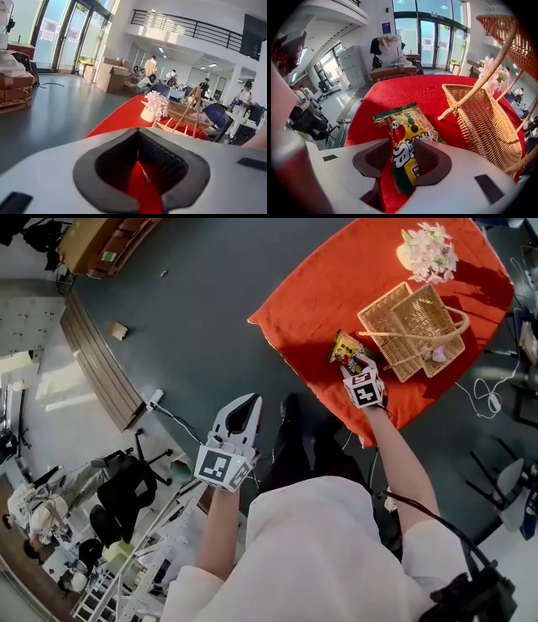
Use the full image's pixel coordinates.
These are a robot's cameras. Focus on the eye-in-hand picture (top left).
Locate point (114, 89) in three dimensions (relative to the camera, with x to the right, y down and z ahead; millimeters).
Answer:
(-584, -512, 3339)

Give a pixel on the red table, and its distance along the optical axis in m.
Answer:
[116,120], 0.650 m

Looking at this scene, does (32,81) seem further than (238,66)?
No

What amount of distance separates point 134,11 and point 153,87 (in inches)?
171.00

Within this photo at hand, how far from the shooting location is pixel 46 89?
6.571ft

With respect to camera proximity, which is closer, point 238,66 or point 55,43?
point 55,43

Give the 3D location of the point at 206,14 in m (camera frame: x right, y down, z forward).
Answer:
(3.089, -3.608, 3.145)

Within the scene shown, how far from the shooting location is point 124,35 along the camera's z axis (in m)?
4.408

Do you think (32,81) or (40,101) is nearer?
(32,81)

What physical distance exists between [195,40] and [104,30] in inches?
142.55

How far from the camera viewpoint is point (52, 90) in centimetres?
208.1

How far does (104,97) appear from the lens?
281.7 centimetres

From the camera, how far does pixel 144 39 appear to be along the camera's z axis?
4.605 meters

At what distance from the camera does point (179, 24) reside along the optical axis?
370.5 cm

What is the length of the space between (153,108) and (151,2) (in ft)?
18.287

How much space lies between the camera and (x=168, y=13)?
3635 millimetres

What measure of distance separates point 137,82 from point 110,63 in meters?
2.677

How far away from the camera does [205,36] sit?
349.3 centimetres
